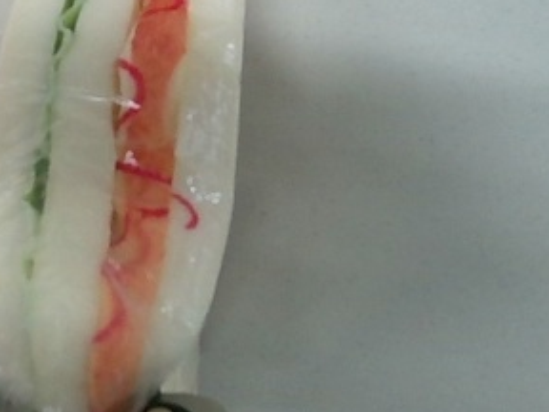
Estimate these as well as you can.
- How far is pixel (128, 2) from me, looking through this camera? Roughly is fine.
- about 146 mm
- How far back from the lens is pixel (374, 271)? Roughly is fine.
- about 230 mm
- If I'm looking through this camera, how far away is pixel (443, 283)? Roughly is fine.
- about 235 mm
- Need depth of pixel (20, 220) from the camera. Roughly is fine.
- about 120 mm
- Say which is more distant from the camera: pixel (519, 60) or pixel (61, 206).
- pixel (519, 60)
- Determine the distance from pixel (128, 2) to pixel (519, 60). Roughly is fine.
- about 115 mm
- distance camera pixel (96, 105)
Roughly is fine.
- about 131 mm
